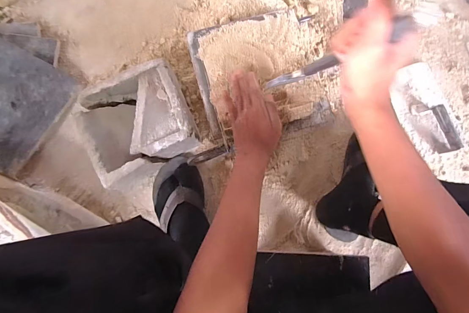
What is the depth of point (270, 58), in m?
0.553
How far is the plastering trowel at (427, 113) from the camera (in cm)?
66.8
